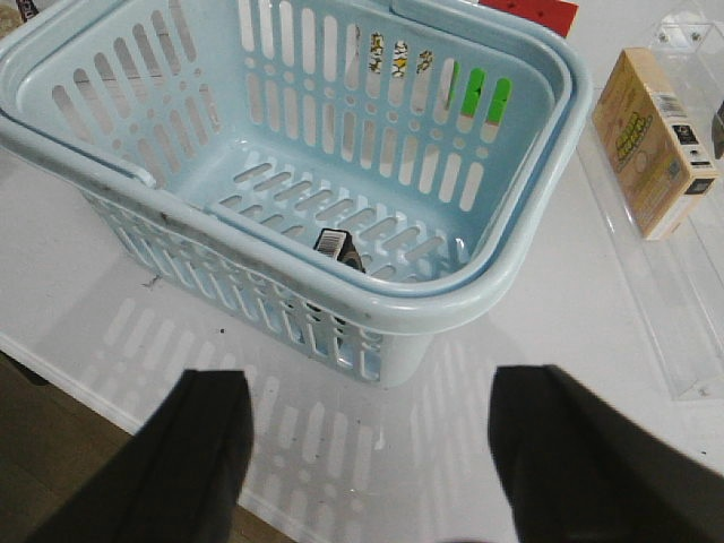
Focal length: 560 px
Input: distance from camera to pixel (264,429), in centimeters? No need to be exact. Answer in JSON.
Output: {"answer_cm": 39}
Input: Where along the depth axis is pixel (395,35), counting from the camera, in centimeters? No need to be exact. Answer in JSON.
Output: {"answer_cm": 38}
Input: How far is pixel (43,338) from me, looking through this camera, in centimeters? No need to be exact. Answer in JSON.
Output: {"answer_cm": 43}
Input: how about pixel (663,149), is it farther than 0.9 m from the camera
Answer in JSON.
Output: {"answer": false}
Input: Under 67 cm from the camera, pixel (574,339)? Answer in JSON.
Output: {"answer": true}
